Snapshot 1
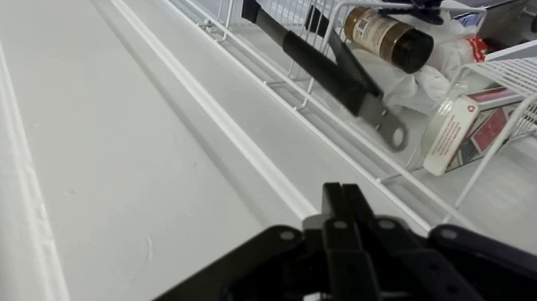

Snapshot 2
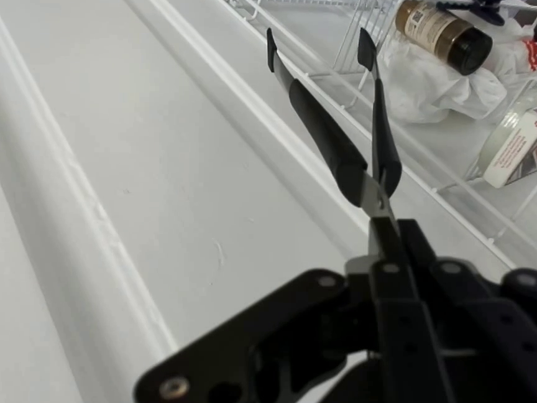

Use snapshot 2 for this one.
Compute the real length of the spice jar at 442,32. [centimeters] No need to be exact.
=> 11
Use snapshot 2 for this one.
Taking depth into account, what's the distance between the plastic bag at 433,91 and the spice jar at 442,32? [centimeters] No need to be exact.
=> 6
